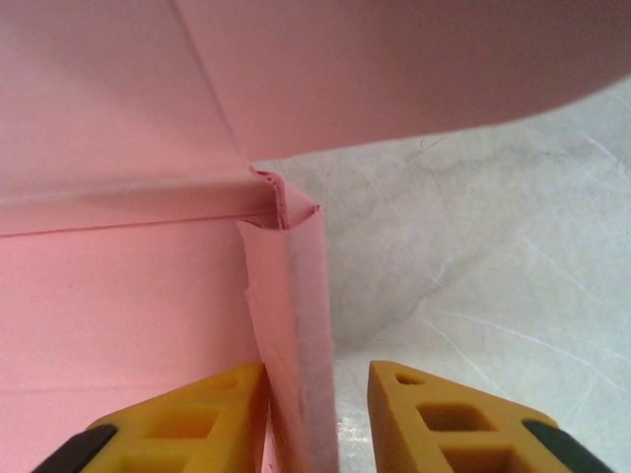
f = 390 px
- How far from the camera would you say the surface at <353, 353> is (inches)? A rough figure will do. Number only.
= 5
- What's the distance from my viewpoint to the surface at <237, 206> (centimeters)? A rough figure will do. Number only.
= 11
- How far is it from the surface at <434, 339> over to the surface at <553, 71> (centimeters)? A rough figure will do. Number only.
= 8
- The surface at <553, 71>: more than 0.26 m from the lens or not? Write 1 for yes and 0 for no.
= 0
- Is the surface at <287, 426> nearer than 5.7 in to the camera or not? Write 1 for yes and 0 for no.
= 1
